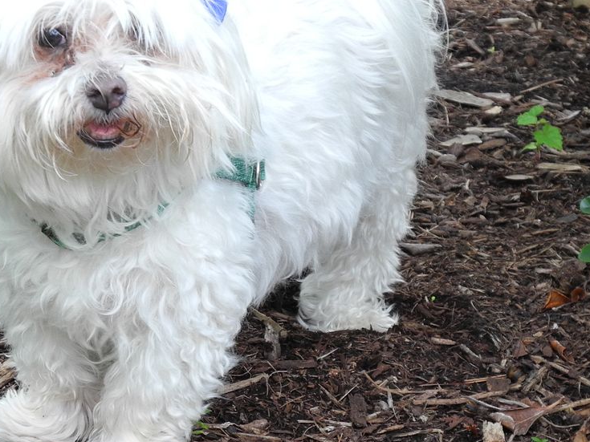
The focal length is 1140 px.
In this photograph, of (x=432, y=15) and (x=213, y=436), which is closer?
(x=213, y=436)

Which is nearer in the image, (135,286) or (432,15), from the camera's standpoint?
(135,286)

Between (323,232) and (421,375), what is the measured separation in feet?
1.56

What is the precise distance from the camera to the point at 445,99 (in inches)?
172

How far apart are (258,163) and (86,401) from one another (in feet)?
2.64

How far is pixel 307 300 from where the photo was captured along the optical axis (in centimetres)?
349

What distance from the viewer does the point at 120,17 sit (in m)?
2.21

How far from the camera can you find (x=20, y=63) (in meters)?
2.20

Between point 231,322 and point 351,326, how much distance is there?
31.0 inches

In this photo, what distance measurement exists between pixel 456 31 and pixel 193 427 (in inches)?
96.6

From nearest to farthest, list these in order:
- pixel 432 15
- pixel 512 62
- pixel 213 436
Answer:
pixel 213 436, pixel 432 15, pixel 512 62

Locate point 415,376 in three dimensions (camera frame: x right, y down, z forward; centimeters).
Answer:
(33, 42, 314)

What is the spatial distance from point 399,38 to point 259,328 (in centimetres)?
96

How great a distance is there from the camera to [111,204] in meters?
2.37

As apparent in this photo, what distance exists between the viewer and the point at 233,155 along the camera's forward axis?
244 centimetres

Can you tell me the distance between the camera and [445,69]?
179 inches

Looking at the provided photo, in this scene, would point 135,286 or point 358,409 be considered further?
point 358,409

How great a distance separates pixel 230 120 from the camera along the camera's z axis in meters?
2.30

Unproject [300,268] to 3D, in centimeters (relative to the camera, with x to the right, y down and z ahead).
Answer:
(1, 13, 316)

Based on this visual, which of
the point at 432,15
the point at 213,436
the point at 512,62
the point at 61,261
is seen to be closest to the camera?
the point at 61,261

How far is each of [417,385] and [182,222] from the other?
37.7 inches

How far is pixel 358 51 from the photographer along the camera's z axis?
3.00 metres

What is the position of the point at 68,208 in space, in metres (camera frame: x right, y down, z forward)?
(-0.47, -0.03, 2.32)
